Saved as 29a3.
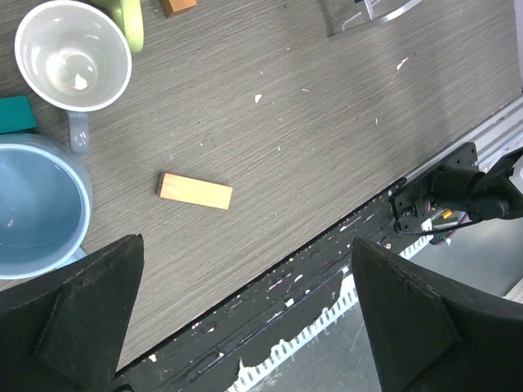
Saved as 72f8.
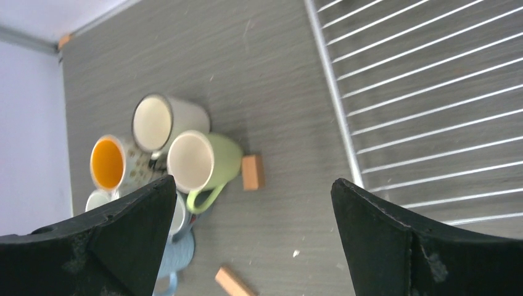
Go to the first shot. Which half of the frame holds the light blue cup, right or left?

left

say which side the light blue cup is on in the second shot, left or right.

left

